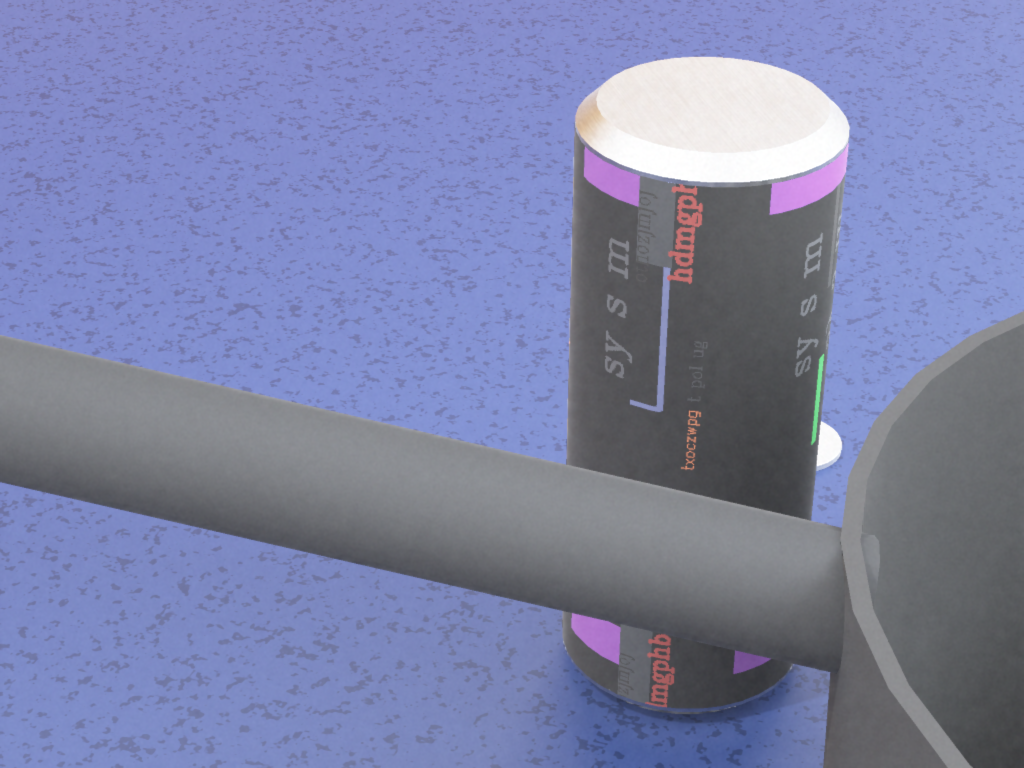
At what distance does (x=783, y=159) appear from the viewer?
394 mm

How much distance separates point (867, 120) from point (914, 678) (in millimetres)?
360

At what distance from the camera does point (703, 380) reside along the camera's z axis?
1.356ft

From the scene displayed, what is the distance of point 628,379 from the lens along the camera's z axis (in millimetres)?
419

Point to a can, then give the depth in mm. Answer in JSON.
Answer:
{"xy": [700, 322], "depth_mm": 407}

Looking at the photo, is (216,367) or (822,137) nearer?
(822,137)

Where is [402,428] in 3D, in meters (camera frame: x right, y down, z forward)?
(-0.017, 0.007, 0.327)

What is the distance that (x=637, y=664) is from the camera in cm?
45.3

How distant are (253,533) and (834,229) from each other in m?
0.146

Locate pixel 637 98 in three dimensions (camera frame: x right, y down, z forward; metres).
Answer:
(0.024, -0.055, 0.413)

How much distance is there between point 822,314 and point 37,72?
1.368 feet

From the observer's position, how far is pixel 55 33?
2.578 ft

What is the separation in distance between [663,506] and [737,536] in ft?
0.039

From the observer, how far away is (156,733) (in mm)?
456

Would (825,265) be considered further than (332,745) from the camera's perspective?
No

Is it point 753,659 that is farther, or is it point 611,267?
point 753,659

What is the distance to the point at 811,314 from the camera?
0.416 metres

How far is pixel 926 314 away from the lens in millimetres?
613
